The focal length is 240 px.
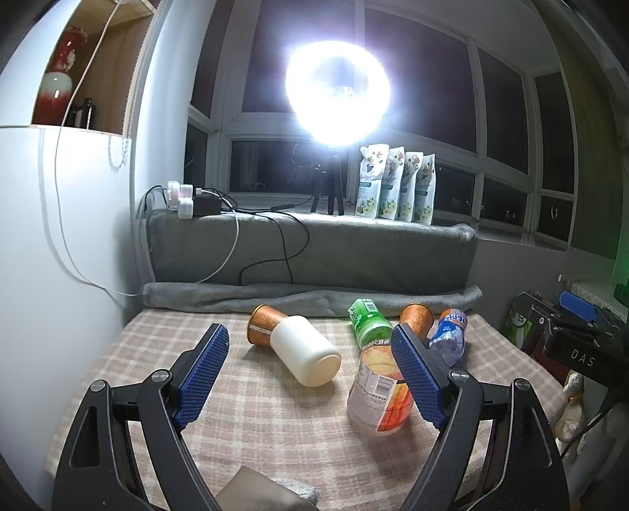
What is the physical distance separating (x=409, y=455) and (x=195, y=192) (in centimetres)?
60.8

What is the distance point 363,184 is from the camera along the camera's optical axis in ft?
2.211

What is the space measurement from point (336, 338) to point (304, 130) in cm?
105.1

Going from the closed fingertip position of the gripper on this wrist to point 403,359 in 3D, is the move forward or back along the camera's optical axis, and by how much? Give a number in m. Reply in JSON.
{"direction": "back", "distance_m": 0.034}

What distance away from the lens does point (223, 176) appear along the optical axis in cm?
111.7

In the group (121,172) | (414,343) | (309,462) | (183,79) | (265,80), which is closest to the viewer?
(414,343)

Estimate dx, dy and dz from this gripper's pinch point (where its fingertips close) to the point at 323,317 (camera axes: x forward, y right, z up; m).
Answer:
(0.364, 0.027, -0.080)

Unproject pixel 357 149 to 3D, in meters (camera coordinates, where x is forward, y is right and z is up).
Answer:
(1.167, 0.247, 0.589)

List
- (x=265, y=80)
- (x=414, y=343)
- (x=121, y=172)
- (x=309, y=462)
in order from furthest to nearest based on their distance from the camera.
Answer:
(x=265, y=80) > (x=121, y=172) > (x=309, y=462) > (x=414, y=343)

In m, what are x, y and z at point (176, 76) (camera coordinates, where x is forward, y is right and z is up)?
(0.479, -0.399, 0.553)

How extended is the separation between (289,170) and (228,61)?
0.730m

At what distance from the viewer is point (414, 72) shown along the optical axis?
1025mm

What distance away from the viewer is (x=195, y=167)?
3.231ft

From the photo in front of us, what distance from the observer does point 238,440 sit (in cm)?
20.8

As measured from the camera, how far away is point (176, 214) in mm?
459

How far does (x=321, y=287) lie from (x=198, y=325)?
0.880 ft

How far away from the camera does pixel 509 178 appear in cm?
120.9

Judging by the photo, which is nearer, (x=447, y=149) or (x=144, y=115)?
(x=144, y=115)

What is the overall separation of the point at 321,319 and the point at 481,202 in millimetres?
1446

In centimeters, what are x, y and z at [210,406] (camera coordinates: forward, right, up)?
(24.9, -12.6, -18.3)

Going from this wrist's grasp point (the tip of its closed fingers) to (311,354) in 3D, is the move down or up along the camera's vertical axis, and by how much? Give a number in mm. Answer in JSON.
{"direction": "down", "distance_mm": 82}

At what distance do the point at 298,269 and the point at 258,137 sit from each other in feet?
2.928

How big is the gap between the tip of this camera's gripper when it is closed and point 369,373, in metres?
0.133

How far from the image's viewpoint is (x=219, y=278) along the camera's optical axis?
507mm

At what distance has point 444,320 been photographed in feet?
1.279

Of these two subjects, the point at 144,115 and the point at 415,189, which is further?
the point at 415,189
